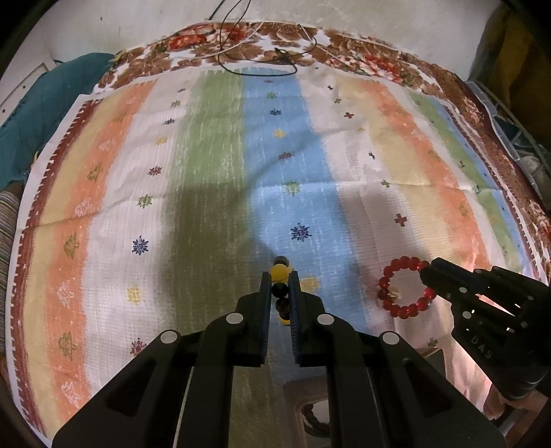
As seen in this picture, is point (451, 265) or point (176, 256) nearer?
point (451, 265)

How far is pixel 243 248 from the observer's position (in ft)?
0.731

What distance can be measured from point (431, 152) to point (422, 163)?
78 millimetres

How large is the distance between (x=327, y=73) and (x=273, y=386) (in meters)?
0.618

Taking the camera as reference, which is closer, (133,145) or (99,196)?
(99,196)

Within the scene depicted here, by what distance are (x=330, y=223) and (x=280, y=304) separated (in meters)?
0.148

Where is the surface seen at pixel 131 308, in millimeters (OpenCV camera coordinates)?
(-156, 85, 171)

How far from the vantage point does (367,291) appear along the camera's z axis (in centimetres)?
21.3

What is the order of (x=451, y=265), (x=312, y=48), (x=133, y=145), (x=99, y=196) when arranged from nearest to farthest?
(x=451, y=265) < (x=99, y=196) < (x=133, y=145) < (x=312, y=48)

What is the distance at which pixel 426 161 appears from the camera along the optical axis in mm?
330

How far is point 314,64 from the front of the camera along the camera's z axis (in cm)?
45.7

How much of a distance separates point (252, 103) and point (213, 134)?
0.110 meters

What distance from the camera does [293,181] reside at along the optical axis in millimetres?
265

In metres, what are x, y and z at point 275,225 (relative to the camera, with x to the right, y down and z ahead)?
(-0.004, -0.002, 0.239)

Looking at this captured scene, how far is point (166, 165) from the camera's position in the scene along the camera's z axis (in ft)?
0.854

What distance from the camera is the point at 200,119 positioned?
309 millimetres

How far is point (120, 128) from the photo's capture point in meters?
0.292
